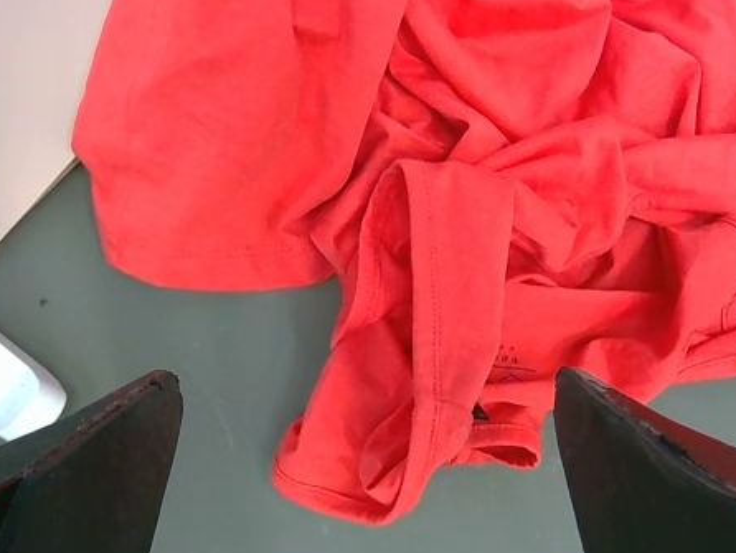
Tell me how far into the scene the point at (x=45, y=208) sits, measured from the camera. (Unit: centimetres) ~31 cm
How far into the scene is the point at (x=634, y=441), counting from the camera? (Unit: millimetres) ~103 mm
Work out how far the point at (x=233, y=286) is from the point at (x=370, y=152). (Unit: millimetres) ~90 mm
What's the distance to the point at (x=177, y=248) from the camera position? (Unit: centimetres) ~29 cm
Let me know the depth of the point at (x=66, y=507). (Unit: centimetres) ~9 cm
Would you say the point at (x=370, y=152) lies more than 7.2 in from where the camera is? yes
